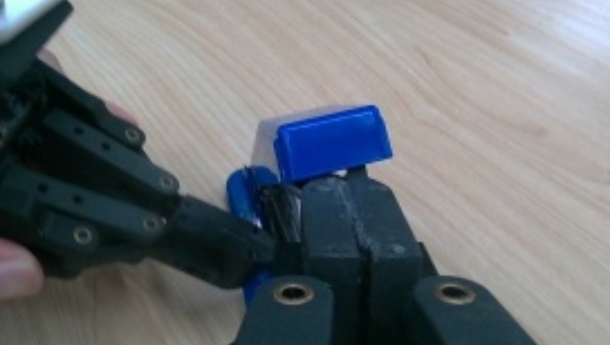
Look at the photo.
Point (198, 153) has a depth from the camera of 26 cm.
Point (63, 285) has a depth from the camera of 20 cm.
Point (346, 330) has a depth from the camera of 8 cm.
Point (579, 144) has a depth from the camera of 25 cm.
Point (81, 249) has a depth from the camera of 14 cm.
Point (308, 99) has a depth from the camera of 28 cm.
From the viewpoint of this photo, point (380, 234) is 8 cm away.
